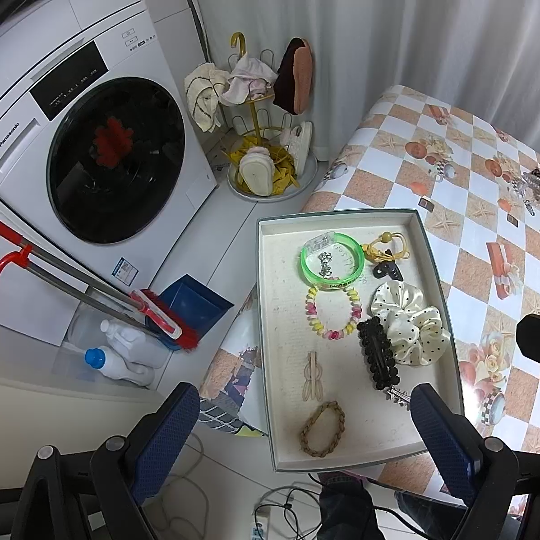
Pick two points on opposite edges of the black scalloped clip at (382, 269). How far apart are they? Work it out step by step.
Physical span ≈ 3.4 cm
Edges: (373, 268), (400, 271)
Span in the image = √((400 − 373)² + (271 − 268)²) = 27 px
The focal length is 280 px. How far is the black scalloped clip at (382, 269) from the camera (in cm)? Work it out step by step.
Depth = focal length × physical span ÷ span in the image = 280 × 3.4 ÷ 27 = 35.3 cm
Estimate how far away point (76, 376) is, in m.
0.52
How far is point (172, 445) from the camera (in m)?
0.08
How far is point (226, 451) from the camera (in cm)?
79.1
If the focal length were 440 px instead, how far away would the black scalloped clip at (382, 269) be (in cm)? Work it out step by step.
Depth = focal length × physical span ÷ span in the image = 440 × 3.4 ÷ 27 = 55.4 cm
